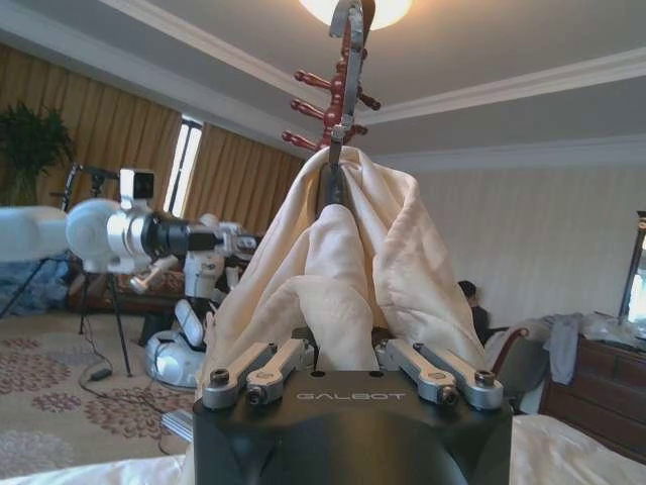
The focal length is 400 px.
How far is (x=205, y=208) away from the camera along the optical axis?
199.06 inches

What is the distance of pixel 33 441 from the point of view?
163.6 cm

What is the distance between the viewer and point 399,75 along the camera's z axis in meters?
3.333

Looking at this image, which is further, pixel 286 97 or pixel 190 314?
pixel 286 97

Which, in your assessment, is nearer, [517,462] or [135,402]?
[517,462]

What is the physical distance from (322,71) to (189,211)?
2462mm

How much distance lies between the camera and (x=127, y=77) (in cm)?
380.5

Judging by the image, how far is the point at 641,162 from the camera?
3.065 m

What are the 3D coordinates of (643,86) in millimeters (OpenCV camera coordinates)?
(2025, -986, 2432)

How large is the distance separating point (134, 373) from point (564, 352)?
2934 mm

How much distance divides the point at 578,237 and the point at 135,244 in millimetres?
3730

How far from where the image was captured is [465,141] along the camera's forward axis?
162.88 inches

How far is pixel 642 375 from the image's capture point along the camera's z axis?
8.034 feet

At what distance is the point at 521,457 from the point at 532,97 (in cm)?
262.5

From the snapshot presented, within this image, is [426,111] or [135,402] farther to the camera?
[426,111]

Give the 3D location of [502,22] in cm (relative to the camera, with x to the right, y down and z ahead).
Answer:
(111.0, -133.9, 235.2)

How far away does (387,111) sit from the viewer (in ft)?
13.312
